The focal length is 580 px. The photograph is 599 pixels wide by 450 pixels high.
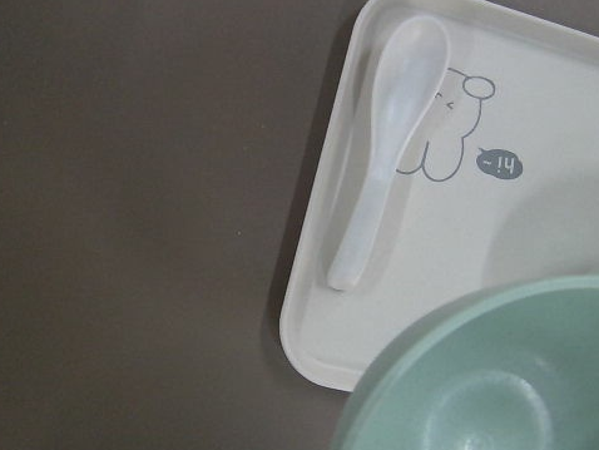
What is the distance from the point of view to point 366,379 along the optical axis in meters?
0.18

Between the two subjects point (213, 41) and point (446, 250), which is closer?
point (213, 41)

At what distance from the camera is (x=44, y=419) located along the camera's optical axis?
0.30 metres

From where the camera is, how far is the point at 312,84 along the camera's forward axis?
313 millimetres

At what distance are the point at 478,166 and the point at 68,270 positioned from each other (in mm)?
229

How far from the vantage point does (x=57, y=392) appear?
0.991 ft

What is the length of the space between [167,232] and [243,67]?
0.10 meters

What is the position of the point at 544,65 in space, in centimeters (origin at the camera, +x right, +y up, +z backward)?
(13.9, 9.0, -33.4)

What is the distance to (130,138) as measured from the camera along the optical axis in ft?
0.98

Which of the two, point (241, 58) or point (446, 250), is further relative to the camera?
point (446, 250)

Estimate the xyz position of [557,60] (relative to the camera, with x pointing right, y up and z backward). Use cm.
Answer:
(14.6, 9.3, -33.5)

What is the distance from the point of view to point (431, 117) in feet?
1.06

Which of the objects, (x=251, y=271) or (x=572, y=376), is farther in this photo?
(x=251, y=271)

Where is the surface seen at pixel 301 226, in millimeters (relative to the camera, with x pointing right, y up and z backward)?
(1, -1, -317)

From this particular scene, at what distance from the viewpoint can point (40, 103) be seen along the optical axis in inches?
11.42

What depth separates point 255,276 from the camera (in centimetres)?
31.5

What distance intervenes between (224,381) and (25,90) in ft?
0.60

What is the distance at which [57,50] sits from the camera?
290 millimetres

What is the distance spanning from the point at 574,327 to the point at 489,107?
17.5 cm

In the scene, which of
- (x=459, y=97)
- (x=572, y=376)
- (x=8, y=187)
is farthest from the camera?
(x=459, y=97)

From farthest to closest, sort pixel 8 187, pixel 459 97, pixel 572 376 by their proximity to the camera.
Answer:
pixel 459 97 > pixel 8 187 > pixel 572 376

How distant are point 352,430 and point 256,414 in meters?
0.17

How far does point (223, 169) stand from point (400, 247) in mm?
107
